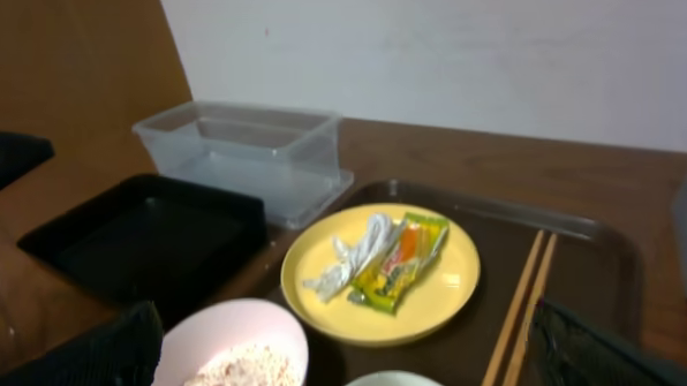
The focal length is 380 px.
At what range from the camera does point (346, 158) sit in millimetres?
601

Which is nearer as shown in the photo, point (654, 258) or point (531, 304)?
point (531, 304)

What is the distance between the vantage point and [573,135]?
1.787 ft

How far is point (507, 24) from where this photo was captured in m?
0.524

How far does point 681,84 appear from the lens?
454 mm

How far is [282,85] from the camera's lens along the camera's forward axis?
81.4cm

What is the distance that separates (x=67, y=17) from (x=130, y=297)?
0.709 metres

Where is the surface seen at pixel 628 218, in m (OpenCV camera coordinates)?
(0.298, 0.027, 0.391)

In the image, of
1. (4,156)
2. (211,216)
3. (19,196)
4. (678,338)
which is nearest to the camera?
(4,156)

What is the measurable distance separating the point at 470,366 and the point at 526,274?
11.2 centimetres

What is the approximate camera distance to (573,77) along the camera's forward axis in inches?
20.14

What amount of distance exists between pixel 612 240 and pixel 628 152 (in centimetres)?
22.2

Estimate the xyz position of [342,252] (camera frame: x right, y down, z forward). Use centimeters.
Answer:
(-0.1, 6.0, 37.7)

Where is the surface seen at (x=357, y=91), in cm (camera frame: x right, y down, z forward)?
(2.7, -19.3, 71.4)

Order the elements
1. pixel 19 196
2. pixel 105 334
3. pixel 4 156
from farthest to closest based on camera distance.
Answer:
pixel 19 196
pixel 4 156
pixel 105 334

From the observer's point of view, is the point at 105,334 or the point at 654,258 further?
the point at 654,258

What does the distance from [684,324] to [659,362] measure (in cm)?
30.4

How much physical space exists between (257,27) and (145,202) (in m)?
0.437

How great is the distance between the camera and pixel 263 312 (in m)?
0.290

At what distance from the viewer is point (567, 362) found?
81mm

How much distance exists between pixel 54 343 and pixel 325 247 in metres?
0.273

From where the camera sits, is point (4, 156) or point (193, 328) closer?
point (4, 156)

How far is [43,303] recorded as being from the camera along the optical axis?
0.393 metres
